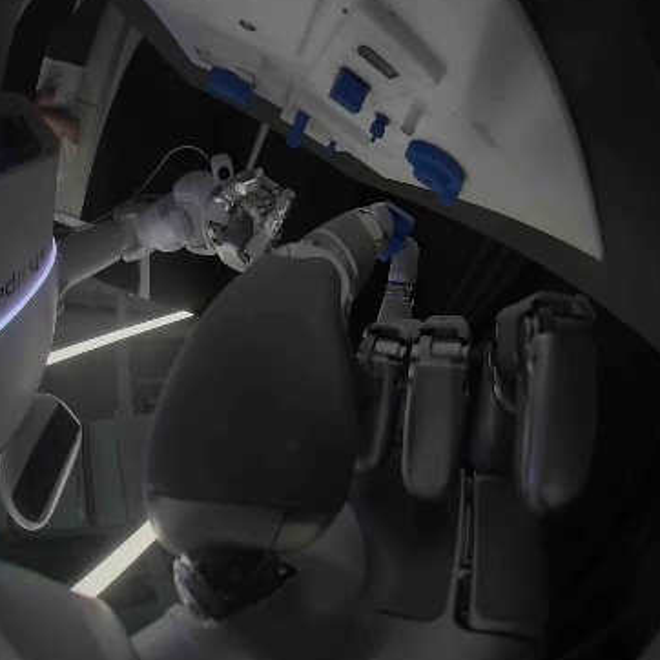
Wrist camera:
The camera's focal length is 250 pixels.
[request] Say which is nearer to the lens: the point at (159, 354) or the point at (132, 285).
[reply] the point at (132, 285)
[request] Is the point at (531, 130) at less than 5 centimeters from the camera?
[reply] no
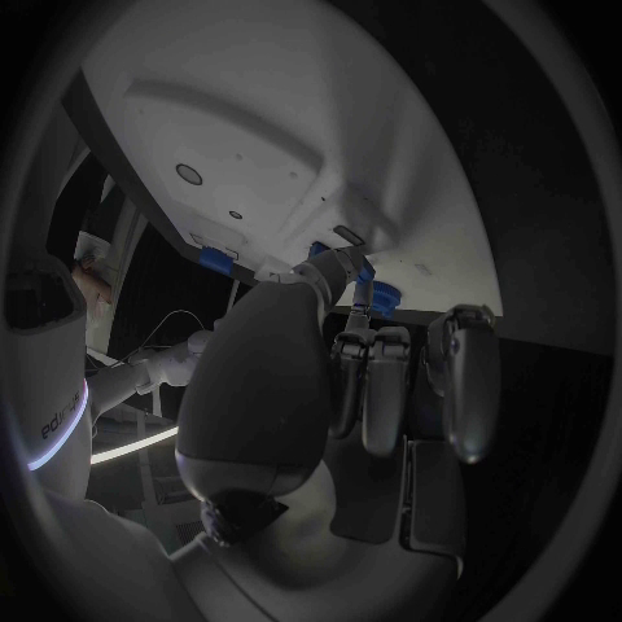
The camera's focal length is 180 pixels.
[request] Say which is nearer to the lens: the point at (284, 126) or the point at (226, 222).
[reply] the point at (284, 126)
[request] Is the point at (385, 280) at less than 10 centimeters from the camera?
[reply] no
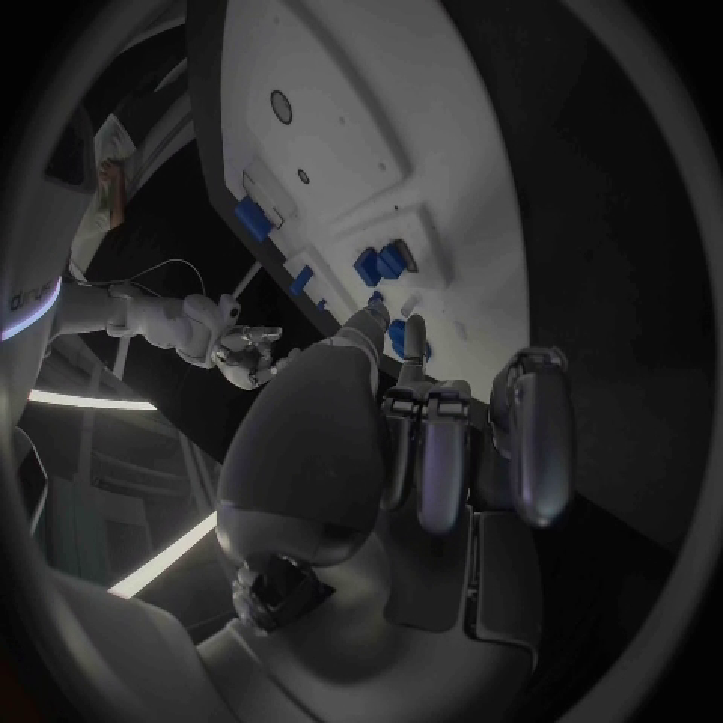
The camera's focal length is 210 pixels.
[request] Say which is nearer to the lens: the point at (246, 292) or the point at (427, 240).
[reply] the point at (427, 240)
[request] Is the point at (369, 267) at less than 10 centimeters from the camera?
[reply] no
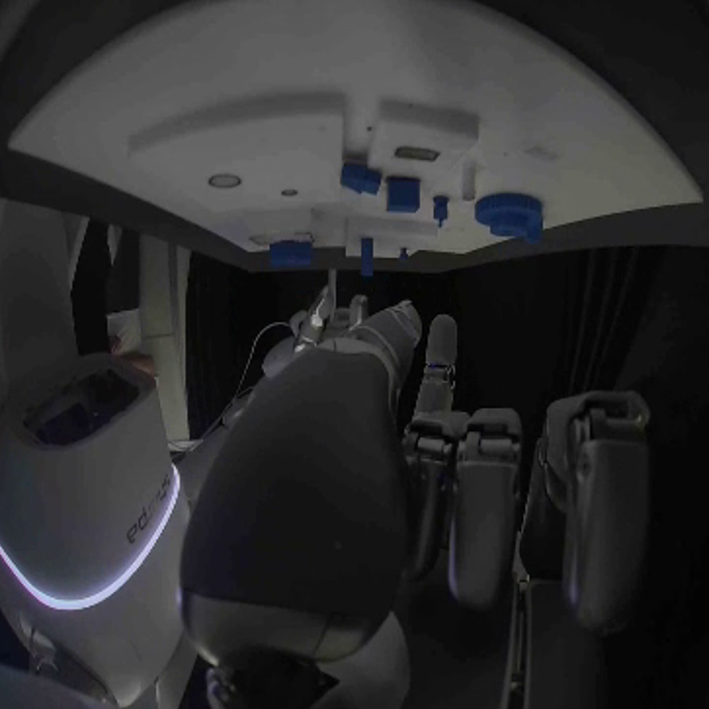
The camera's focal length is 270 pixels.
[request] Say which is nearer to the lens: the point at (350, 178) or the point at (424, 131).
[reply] the point at (424, 131)
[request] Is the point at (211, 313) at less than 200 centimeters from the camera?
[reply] yes
